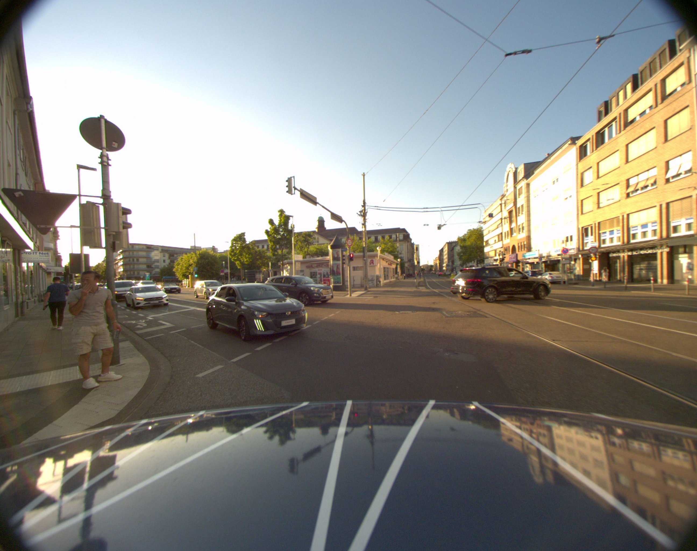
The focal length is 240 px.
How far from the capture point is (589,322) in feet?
24.1

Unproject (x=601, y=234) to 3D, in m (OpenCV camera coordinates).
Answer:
(26.59, -4.64, 25.90)

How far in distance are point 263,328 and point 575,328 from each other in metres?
8.26

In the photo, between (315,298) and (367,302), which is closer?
(315,298)

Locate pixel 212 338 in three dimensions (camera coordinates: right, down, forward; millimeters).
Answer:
(-4048, 1771, 7195)

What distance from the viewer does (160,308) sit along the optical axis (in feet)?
52.4

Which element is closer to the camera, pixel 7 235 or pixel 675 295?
pixel 7 235

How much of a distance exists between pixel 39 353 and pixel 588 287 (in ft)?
103

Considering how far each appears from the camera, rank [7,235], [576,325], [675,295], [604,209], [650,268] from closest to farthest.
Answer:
[576,325] < [7,235] < [675,295] < [650,268] < [604,209]

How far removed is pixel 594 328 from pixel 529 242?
43383mm

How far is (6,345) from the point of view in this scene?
6822mm

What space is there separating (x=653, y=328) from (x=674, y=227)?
22.0m

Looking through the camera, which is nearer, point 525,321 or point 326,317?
point 525,321

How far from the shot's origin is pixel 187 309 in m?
14.8

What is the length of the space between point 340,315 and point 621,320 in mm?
9153

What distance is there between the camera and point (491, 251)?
6453 cm

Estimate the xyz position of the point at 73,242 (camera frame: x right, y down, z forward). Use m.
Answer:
(-4.97, -0.63, 4.39)

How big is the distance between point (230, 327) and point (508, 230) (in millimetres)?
59102

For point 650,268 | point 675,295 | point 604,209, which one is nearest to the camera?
point 675,295

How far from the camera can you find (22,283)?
12.1 meters

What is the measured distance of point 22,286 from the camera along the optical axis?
39.6 feet

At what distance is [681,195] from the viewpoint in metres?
17.5

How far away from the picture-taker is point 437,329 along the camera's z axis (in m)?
7.11
